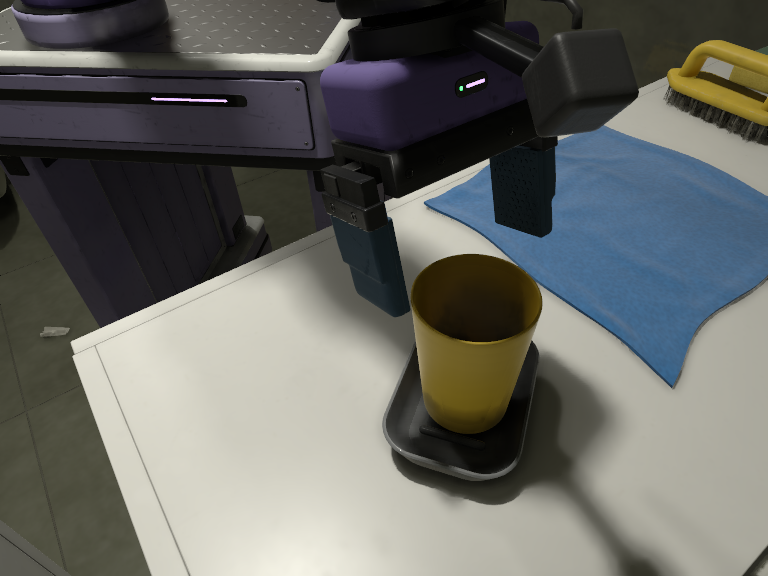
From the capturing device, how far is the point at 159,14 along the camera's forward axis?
2.348 ft

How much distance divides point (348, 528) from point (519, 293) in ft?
0.57

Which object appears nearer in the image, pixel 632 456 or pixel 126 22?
pixel 632 456

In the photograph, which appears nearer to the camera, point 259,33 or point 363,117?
point 363,117

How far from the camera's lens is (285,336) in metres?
0.43

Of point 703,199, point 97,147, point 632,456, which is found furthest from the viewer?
point 97,147

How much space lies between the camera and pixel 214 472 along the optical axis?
345mm

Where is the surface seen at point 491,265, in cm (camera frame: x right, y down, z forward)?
(6.6, -1.4, 32.5)

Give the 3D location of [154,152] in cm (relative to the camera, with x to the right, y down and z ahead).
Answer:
(-32.0, -18.9, 73.5)

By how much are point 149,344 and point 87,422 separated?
1.16m

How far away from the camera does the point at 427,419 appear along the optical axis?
360 millimetres

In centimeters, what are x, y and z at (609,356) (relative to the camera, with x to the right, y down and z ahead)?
(17.1, 5.2, 40.0)

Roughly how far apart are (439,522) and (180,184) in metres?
1.19

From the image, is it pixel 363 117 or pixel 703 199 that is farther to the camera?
pixel 703 199

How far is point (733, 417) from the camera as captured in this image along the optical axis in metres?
0.36

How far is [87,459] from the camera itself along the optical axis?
130.5cm

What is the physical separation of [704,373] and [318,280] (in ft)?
1.03

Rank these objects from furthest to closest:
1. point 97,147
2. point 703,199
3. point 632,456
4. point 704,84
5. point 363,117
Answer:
point 97,147
point 704,84
point 703,199
point 632,456
point 363,117

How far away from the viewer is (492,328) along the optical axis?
0.35 m

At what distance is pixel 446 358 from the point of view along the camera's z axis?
29.0cm

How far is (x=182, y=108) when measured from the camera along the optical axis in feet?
2.21

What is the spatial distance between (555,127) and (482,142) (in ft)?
0.27

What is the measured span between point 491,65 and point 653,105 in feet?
1.91
